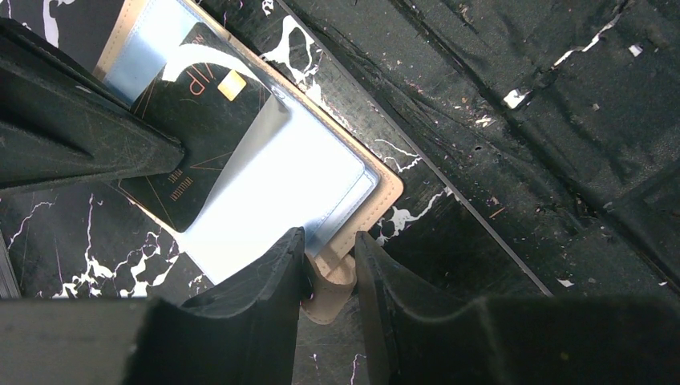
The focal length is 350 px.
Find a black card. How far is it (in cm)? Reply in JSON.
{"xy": [185, 106], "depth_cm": 15.6}
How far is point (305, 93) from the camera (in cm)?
15.2
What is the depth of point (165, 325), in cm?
3.6
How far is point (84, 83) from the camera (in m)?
0.14
